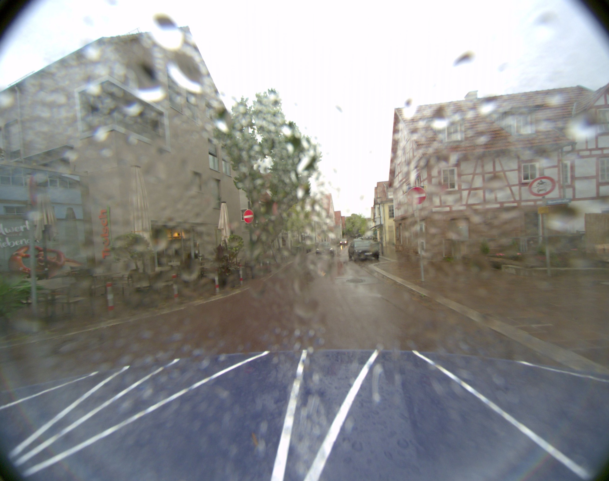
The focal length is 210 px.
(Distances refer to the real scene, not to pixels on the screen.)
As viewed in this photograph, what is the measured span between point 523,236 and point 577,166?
5451 millimetres

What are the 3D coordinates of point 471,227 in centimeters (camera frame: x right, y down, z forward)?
(889, -80, 1147)

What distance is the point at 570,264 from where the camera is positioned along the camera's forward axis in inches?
266

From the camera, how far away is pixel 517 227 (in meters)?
11.2

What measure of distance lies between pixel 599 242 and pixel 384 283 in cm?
1053

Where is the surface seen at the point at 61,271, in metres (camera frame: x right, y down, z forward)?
(-11.30, 1.34, 9.90)

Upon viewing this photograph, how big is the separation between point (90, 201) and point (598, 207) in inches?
1057

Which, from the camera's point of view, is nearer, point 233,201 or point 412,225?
point 412,225

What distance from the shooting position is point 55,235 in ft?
27.4

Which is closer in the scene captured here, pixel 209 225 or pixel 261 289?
pixel 261 289

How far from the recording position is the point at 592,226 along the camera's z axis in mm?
9539

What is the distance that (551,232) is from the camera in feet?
36.1

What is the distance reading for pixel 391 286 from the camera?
726 cm

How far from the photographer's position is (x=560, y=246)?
35.7 ft

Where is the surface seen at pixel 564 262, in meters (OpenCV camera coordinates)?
(8.94, 0.67, 7.39)

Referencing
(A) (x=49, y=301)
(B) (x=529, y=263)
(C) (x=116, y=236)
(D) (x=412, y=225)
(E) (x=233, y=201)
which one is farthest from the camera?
(E) (x=233, y=201)

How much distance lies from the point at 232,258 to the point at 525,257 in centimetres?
1180

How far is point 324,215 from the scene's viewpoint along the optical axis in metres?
53.3

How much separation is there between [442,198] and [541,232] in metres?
5.27

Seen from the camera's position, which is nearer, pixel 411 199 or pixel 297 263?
pixel 411 199

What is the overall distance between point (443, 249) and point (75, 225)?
61.4 feet

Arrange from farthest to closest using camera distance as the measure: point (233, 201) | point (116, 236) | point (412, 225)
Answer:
point (233, 201), point (412, 225), point (116, 236)

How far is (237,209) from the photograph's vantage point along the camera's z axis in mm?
18872
